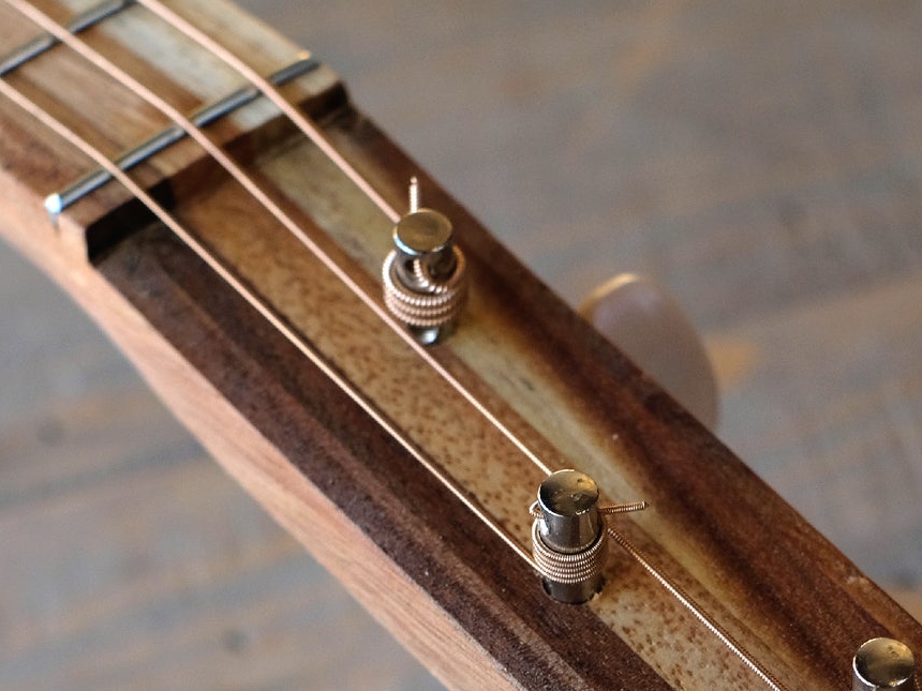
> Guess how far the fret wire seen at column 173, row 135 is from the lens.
34.9 cm.
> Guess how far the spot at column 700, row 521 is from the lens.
32.9 cm.
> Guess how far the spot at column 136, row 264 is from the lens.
34.4 cm.
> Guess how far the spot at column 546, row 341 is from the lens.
34.0 cm.
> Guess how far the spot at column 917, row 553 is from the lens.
45.2 cm.
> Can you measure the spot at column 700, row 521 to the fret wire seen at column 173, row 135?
8.0 cm.
